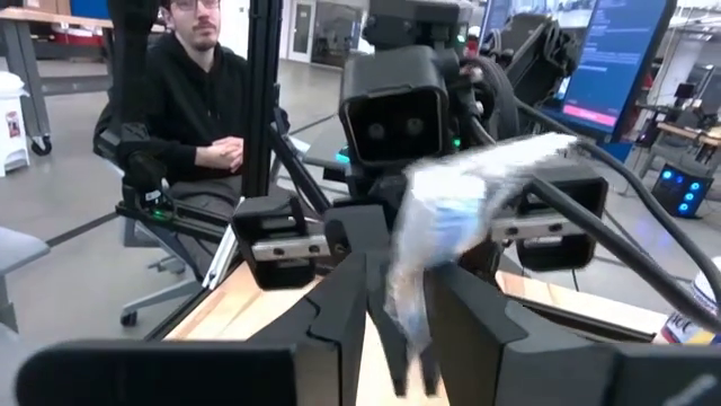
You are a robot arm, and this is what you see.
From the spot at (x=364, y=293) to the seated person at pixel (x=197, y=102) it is 1213 mm.
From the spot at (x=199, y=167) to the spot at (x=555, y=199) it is 1186 mm.
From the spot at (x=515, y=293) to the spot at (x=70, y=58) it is 4527 mm.
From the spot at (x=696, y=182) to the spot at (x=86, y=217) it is 5307 mm.
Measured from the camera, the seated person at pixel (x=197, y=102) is 1133 mm away.
